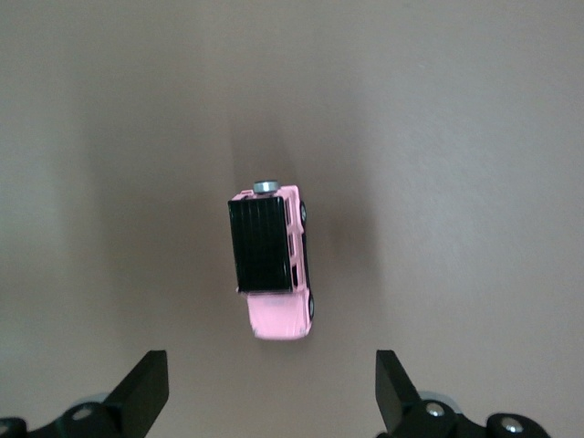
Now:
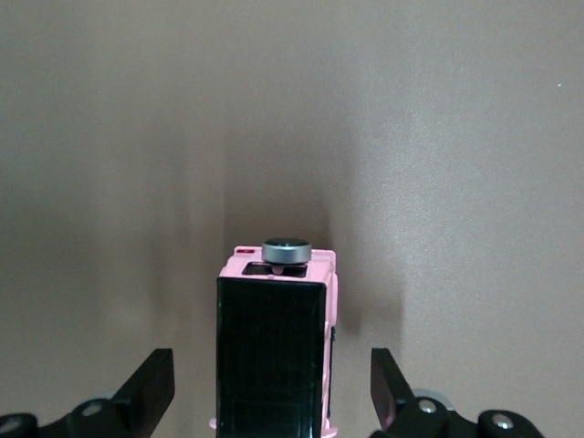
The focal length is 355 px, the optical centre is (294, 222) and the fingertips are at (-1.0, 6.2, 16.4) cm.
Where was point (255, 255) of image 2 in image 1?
[250, 193]
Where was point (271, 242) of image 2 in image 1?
[257, 182]
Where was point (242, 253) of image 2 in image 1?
[244, 193]
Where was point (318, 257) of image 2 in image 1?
[285, 188]
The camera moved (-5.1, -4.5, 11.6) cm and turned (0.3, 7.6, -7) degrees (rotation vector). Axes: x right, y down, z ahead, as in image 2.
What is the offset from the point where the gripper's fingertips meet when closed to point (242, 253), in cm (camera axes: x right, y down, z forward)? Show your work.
In image 1: (244, 193)
Lens distortion: small
With the camera's turn undone = (244, 193) rotated by (-0.3, -7.6, 7) degrees = (199, 185)
Parallax in y = 185 − 253 = -68 px
Pixels from centre = 185 − 222 = -37 px
Depth = (focal length × move down − pixels from centre × move ahead) ÷ parallax = (355 × (-4.5) − (-37) × 11.6) ÷ (-68) = (-1597.5 − (-429.2)) ÷ (-68) = -1168.3 ÷ (-68) = 17.2 cm
Right of the camera = (x − centre x) × depth ÷ focal length = (242 − 294) × 17.2 ÷ 355 = -2.5 cm
Down from the camera = (y − centre y) × depth ÷ focal length = (253 − 222) × 17.2 ÷ 355 = 1.5 cm
Offset = (right, down, depth) − fingertips = (-2.5, 1.5, 17.2) − (-1.0, 6.2, 16.4) = (-1.5, -4.7, 0.8) cm
Is that point where the fingertips would close? no
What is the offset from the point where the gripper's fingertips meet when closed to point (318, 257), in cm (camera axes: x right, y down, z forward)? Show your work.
In image 1: (285, 188)
Lens distortion: small
With the camera's turn undone = (285, 188) rotated by (-0.3, -7.6, 7) degrees = (242, 186)
Parallax in x = 242 − 318 = -76 px
Pixels from centre = 242 − 294 = -52 px
Depth = (focal length × move right − pixels from centre × move ahead) ÷ parallax = (355 × (-5.1) − (-52) × 11.6) ÷ (-76) = (-1810.5 − (-603.2)) ÷ (-76) = -1207.3 ÷ (-76) = 15.9 cm
Right of the camera = (x − centre x) × depth ÷ focal length = (318 − 294) × 15.9 ÷ 355 = 1.1 cm
Down from the camera = (y − centre y) × depth ÷ focal length = (257 − 222) × 15.9 ÷ 355 = 1.6 cm
Offset = (right, down, depth) − fingertips = (1.1, 1.6, 15.9) − (-1.0, 6.2, 16.4) = (2.1, -4.6, -0.5) cm
Is that point where the fingertips would close? no
